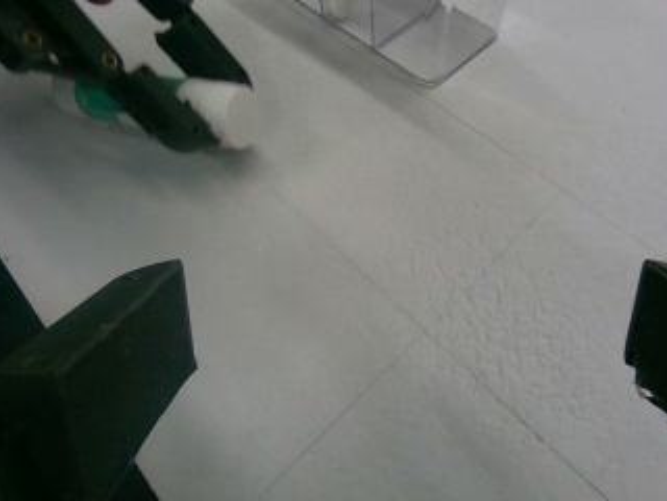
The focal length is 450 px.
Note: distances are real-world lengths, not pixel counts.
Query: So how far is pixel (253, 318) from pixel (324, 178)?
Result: ~7.2 cm
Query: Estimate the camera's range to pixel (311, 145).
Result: ~22.2 cm
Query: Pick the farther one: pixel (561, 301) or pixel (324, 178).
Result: pixel (324, 178)
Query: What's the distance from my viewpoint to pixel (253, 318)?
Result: ~18.6 cm
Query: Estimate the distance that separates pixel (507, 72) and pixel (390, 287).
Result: ~13.6 cm
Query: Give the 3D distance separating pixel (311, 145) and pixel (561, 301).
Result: ~13.3 cm
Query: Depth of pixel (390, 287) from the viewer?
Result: ~18.5 cm
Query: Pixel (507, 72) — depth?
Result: ~23.1 cm
